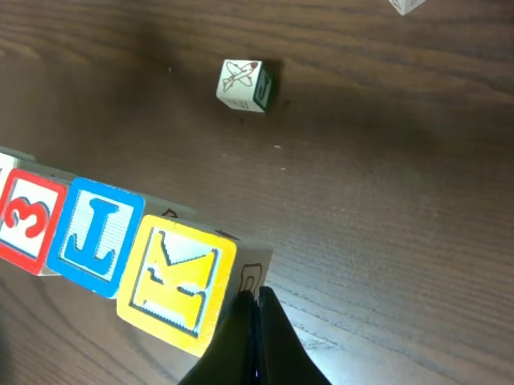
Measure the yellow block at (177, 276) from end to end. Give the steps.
Physical size: about 2.8 cm
Edges: (157, 336), (194, 228)
Size in pixels = sqrt((194 - 157)^2 + (336 - 228)^2) = 114 px
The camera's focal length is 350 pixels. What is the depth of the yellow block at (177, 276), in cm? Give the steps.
Depth = focal length * physical size / size in pixels = 350 * 2.8 / 114 = 8.6 cm
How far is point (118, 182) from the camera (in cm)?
31.0
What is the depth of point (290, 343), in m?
0.067
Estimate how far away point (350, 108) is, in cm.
24.5
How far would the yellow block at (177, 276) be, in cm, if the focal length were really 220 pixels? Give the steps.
Depth = focal length * physical size / size in pixels = 220 * 2.8 / 114 = 5.4 cm
